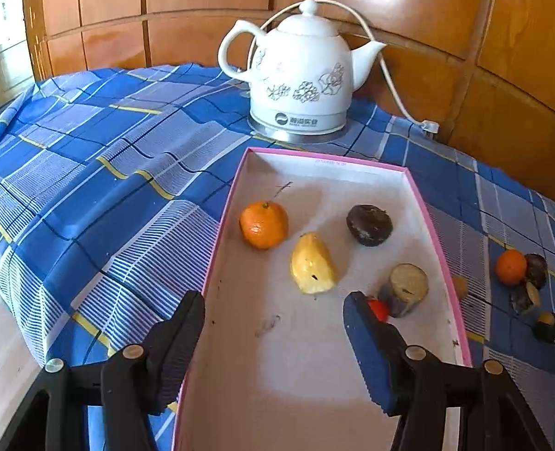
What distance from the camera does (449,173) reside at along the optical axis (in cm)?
37.0

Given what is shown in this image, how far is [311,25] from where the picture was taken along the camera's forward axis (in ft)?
0.976

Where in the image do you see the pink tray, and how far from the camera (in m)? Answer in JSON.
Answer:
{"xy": [383, 257], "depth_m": 0.245}

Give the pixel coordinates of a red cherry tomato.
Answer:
(378, 309)

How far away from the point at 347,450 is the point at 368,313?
0.379 ft

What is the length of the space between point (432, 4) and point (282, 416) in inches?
22.57

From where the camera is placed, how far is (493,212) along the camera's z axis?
32.3 cm

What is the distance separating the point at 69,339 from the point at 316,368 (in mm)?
191

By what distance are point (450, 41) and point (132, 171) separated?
1.750 feet

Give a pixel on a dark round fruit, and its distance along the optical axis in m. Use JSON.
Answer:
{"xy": [369, 225], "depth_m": 0.242}

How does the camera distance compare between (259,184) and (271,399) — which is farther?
(259,184)

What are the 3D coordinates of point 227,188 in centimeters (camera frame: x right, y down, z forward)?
(-5.2, -3.9, 29.3)

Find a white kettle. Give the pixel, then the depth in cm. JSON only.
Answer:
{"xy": [303, 80], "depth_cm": 31.7}

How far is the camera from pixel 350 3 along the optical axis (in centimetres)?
37.4

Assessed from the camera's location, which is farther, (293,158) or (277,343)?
(293,158)

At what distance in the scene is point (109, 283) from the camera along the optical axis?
206 millimetres

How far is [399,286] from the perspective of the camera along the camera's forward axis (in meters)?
0.193

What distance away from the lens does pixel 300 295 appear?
214mm

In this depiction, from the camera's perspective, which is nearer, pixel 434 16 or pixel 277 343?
pixel 277 343

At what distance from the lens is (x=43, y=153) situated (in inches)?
13.58

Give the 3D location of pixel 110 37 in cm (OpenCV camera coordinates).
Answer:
(-51.5, -58.4, 62.1)
